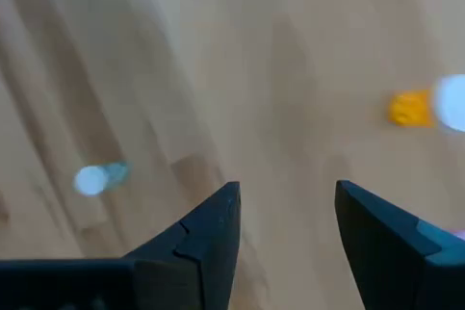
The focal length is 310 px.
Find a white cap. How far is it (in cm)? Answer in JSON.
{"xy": [463, 101], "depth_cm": 14.4}
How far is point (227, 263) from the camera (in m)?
0.081
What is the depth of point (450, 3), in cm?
20.4
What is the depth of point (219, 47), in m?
0.201
